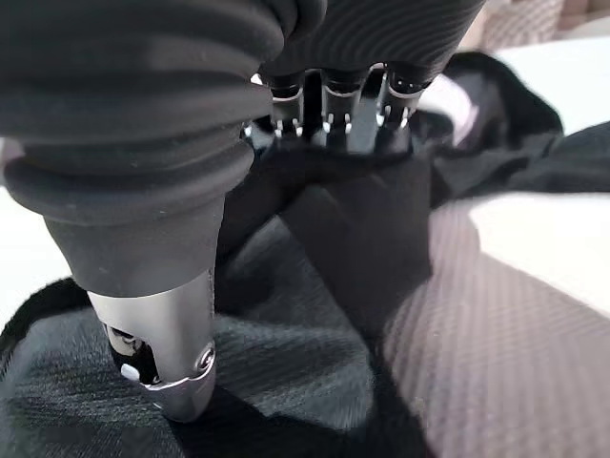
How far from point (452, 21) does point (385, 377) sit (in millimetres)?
104

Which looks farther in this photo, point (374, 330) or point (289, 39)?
point (374, 330)

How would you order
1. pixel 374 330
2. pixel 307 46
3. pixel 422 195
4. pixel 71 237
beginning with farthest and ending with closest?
pixel 422 195 → pixel 374 330 → pixel 307 46 → pixel 71 237

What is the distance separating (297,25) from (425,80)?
7.0 cm

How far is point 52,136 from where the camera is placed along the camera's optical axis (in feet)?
0.145

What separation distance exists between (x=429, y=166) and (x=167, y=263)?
0.503 feet

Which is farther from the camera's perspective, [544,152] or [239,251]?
[544,152]

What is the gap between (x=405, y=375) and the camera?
4.23 inches

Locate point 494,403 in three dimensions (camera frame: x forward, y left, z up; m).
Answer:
(0.101, -0.067, -0.055)

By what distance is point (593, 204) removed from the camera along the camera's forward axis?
0.578 feet

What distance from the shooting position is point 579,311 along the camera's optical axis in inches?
4.92

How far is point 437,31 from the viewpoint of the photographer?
0.245ft

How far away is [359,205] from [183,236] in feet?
0.307

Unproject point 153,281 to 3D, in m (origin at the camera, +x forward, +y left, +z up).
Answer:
(0.064, 0.030, -0.009)

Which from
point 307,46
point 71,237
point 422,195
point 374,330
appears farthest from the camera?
point 422,195

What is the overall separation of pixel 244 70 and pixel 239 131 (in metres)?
0.012

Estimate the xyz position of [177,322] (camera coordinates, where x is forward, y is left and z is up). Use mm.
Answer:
(68, 26, -18)

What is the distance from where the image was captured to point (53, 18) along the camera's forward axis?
36mm

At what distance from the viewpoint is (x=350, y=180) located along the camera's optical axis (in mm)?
146

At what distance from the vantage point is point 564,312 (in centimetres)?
12.5

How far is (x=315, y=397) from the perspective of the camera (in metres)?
0.093

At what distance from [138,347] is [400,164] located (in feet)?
0.454

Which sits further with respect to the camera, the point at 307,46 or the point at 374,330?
the point at 374,330
